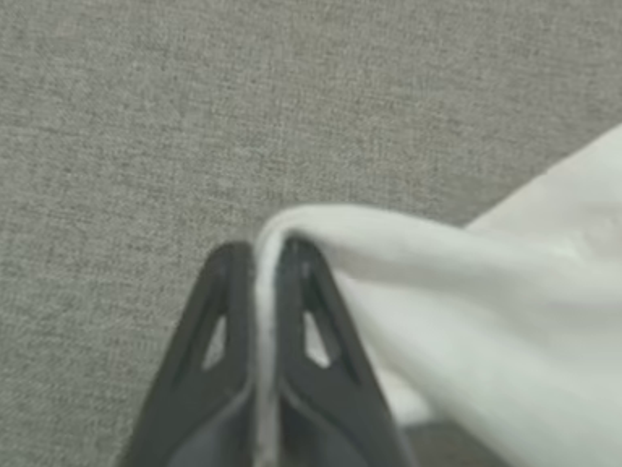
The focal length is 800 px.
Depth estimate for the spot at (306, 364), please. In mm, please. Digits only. 84
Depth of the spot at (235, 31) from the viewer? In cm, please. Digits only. 19.9
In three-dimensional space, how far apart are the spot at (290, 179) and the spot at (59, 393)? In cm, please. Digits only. 6.9
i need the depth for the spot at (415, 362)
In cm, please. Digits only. 11.7
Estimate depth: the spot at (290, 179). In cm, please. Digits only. 18.1
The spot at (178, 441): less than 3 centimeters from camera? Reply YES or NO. NO
